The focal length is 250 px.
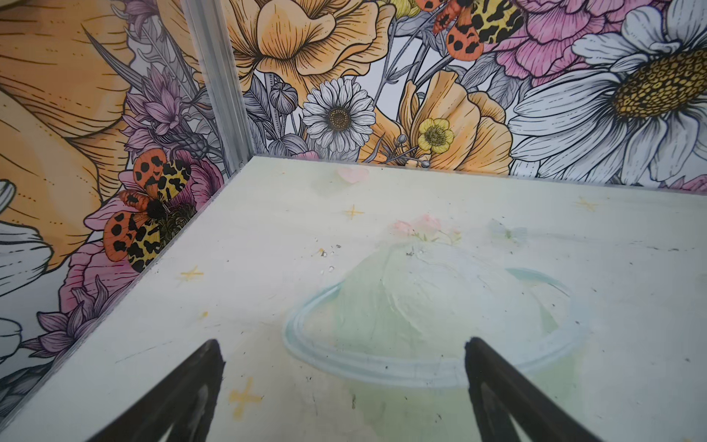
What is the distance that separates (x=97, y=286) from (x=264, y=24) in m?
0.386

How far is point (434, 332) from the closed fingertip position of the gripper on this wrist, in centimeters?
15.0

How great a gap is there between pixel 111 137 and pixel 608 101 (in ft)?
2.093

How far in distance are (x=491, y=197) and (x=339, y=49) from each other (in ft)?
1.002

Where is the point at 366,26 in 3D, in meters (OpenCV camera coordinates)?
(0.032, -0.248, 0.354)

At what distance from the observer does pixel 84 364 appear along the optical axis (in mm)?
195

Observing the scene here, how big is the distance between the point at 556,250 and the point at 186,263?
16.39 inches

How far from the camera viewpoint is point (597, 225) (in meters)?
0.315

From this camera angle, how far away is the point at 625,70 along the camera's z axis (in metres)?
0.330

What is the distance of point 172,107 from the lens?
13.44 inches

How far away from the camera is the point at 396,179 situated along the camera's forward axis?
39.7 cm

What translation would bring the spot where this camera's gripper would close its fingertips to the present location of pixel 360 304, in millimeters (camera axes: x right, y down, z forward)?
(16, 30, 141)

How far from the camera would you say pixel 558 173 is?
1.388 ft

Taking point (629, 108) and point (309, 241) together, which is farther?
point (629, 108)

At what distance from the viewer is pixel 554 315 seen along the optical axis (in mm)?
225

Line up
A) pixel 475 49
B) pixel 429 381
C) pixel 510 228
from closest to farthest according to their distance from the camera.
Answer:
pixel 429 381
pixel 510 228
pixel 475 49

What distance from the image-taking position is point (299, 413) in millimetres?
172

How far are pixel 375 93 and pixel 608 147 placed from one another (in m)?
0.374

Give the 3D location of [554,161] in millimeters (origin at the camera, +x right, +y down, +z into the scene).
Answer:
(351, -79, 413)

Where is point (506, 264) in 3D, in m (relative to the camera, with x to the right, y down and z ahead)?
(0.176, 0.053, 0.269)

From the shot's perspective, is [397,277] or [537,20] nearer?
[397,277]

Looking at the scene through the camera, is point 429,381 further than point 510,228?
No

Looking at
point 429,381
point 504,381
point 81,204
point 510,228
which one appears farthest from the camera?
point 510,228

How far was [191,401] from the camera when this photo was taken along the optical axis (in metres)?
0.078

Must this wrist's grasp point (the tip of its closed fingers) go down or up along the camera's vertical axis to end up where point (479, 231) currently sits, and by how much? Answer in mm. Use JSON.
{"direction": "up", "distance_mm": 29}

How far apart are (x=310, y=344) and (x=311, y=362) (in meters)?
0.013

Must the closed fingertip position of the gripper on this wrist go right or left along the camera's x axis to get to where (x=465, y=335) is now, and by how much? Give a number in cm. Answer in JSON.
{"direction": "right", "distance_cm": 10.4}
